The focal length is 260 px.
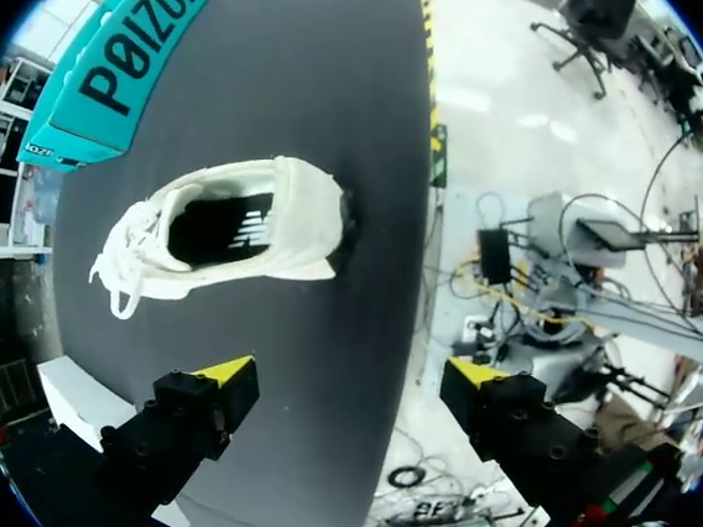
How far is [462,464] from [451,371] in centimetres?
146.0

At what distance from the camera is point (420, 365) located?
97.0 cm

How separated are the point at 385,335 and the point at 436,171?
2.959ft

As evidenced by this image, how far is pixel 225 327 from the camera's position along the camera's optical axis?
0.796ft

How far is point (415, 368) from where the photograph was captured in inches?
38.34

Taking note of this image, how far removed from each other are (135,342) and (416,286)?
1.195 ft

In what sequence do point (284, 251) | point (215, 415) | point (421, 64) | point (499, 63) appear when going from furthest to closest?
point (499, 63) → point (421, 64) → point (284, 251) → point (215, 415)

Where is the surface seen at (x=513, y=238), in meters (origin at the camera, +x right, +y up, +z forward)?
(0.592, 0.093, 0.826)

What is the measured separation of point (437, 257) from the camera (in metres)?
0.891

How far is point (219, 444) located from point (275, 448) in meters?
0.247

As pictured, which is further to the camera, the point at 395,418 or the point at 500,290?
the point at 500,290

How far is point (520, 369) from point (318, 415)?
80.3cm

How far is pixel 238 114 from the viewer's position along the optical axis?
0.237 m

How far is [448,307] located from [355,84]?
792mm

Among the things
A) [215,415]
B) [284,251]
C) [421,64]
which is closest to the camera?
[215,415]

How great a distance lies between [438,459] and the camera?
39.08 inches

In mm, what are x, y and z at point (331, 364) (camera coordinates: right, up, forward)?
(-20, -96, 237)

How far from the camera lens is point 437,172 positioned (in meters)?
0.961

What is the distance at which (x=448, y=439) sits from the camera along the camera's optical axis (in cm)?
98.7

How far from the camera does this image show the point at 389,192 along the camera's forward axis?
23.0cm

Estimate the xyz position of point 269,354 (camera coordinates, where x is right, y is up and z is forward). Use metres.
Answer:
(-0.082, -0.090, 0.240)

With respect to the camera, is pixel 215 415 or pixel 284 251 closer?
pixel 215 415

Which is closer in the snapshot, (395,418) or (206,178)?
(206,178)
